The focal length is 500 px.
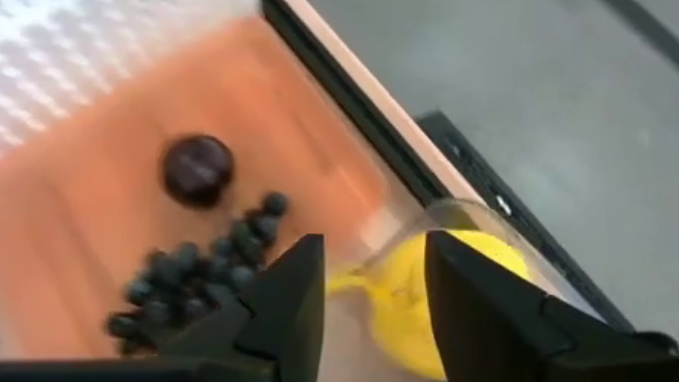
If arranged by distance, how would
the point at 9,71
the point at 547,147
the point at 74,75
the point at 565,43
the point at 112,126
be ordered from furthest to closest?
the point at 565,43, the point at 547,147, the point at 112,126, the point at 74,75, the point at 9,71

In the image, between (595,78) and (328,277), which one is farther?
(595,78)

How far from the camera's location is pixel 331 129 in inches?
16.06

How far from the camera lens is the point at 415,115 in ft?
4.499

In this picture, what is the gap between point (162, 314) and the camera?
1.032 ft

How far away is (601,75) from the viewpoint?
1403mm

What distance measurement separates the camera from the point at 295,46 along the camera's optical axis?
43.6 cm

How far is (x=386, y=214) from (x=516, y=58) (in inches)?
47.29

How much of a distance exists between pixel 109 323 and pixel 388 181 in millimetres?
228

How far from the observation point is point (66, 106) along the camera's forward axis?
39.2 cm

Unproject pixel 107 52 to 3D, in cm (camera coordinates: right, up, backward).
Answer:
(-17.8, 10.6, -37.5)

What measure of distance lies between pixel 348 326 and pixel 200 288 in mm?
112

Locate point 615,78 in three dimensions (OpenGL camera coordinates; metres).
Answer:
(0.787, 0.320, -1.399)

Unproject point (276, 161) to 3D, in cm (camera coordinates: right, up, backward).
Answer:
(-5.2, 2.5, -41.0)

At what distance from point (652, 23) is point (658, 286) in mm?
788

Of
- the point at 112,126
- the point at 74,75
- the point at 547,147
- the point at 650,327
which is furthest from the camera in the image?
the point at 547,147

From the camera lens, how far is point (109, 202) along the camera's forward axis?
40.1 cm

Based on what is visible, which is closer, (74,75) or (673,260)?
(74,75)

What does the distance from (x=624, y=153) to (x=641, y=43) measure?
371 mm

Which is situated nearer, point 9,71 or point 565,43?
point 9,71

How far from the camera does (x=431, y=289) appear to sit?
0.104 meters

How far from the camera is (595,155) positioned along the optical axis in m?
1.323

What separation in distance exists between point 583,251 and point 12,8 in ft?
4.098
